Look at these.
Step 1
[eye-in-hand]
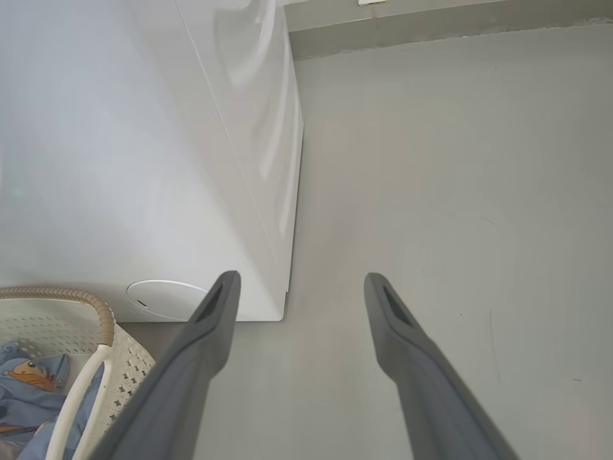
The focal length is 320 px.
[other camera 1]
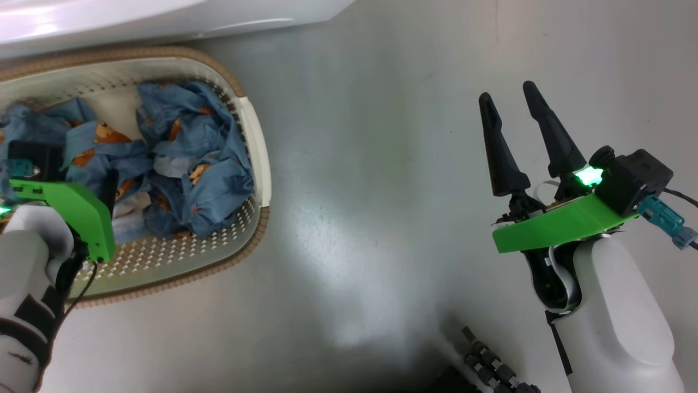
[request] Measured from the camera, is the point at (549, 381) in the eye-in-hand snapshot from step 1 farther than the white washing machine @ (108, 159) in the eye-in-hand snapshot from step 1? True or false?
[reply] true
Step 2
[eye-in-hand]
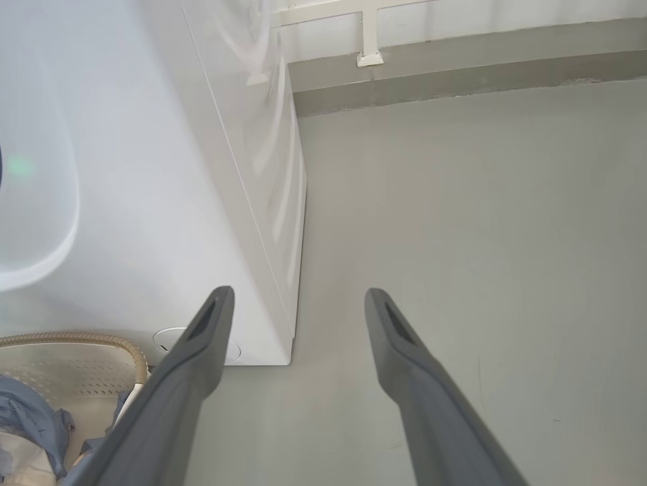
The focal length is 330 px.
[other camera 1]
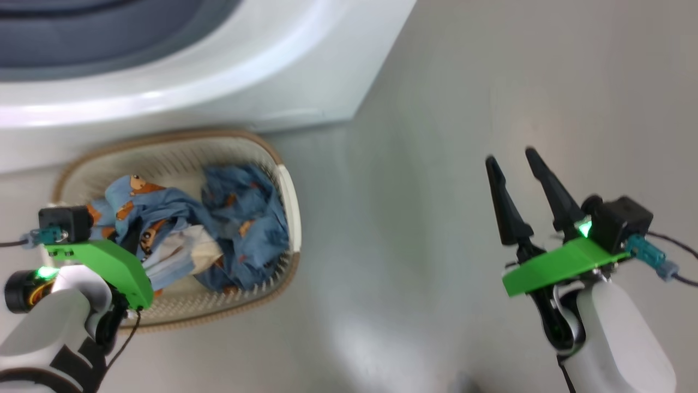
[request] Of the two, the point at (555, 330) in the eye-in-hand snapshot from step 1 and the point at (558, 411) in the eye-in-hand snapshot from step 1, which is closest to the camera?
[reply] the point at (558, 411) in the eye-in-hand snapshot from step 1
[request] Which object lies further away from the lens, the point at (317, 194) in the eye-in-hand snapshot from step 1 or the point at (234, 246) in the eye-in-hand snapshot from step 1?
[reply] the point at (317, 194) in the eye-in-hand snapshot from step 1
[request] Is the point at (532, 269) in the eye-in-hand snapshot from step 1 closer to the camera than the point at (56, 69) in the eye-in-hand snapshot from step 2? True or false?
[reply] false
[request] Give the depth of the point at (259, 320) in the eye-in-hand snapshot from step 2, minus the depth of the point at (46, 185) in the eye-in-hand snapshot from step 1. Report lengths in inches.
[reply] 5.5 in
